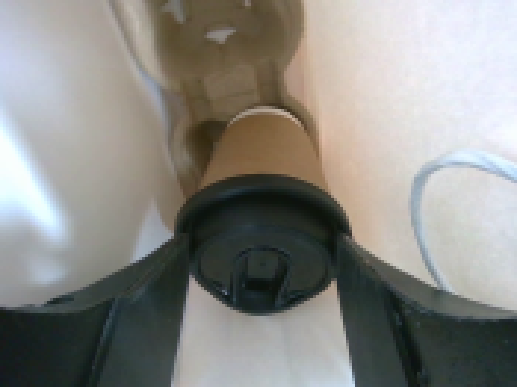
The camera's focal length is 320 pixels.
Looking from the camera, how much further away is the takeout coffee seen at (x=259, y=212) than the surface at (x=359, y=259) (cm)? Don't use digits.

Two centimetres

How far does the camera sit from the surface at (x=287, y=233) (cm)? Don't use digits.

Thirteen centimetres

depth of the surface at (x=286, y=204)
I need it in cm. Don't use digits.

Thirteen centimetres

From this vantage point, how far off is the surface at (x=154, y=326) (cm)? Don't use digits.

Ten centimetres

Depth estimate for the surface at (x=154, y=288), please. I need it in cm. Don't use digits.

Ten centimetres

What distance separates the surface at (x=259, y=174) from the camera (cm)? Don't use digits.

Fourteen centimetres

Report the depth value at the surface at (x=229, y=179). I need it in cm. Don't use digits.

Fourteen centimetres

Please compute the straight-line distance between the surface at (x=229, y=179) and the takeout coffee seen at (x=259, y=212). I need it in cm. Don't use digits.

Two centimetres

